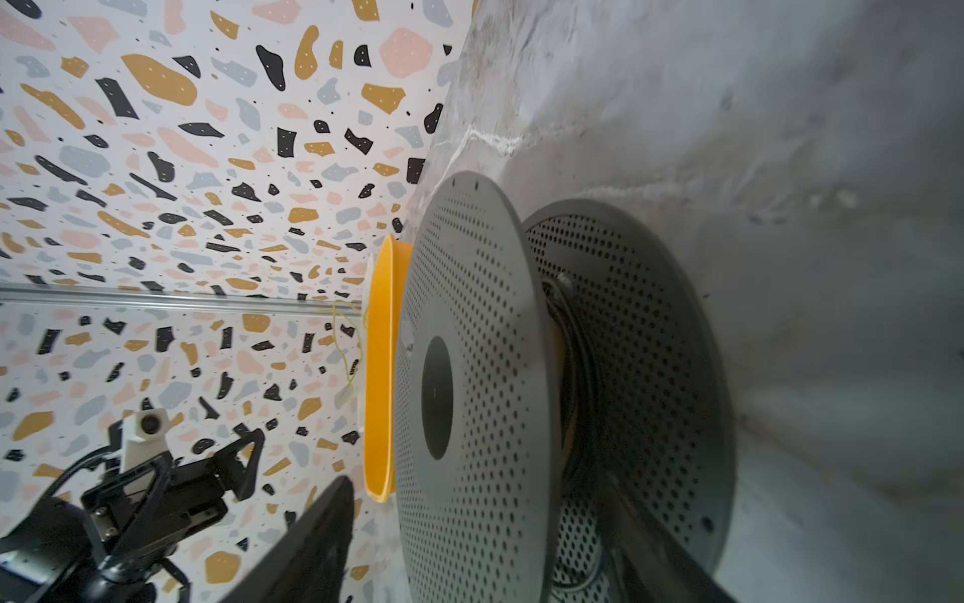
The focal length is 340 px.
- in gripper frame, up/down to the grey spool located at (470, 365) (cm)? Count down as positive.
= -1.2
- What's the camera depth reading for the grey spool located at (470, 365) (cm)?
= 12.3
